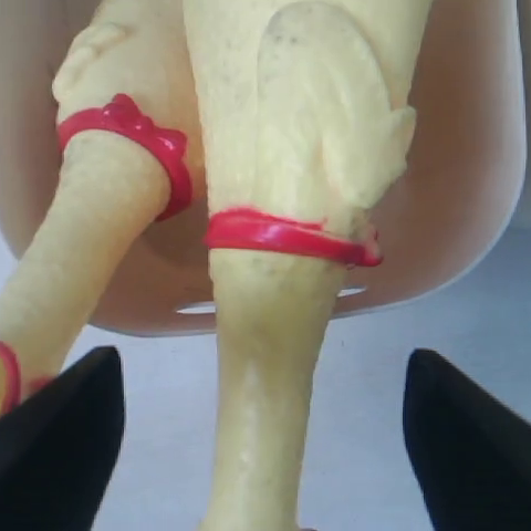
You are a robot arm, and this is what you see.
1. How far are the fingers' ends from the rubber chicken at (x=123, y=83)?
0.119 m
